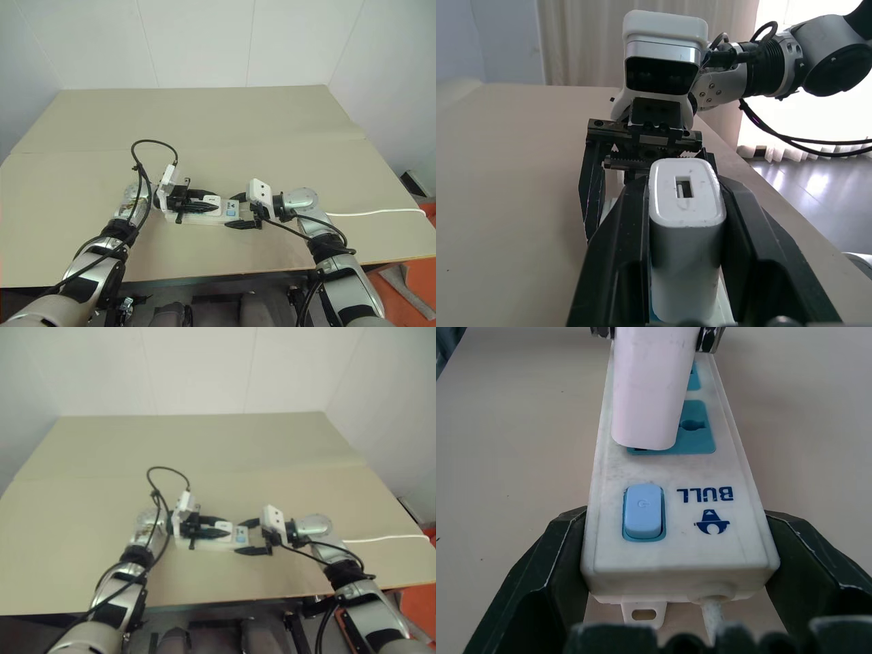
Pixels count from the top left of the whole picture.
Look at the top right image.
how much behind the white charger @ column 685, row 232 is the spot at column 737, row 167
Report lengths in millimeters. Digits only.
237
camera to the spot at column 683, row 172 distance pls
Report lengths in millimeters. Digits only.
93
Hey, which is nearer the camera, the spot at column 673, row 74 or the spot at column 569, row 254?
spot at column 673, row 74
